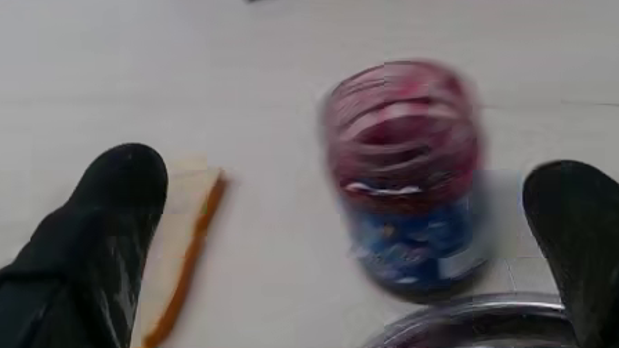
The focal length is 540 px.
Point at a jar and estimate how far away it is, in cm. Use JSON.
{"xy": [404, 203], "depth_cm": 18.4}
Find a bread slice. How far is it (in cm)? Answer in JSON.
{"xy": [195, 189], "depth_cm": 29.0}
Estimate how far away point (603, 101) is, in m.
0.270
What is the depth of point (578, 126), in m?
0.263
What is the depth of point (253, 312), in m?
0.236
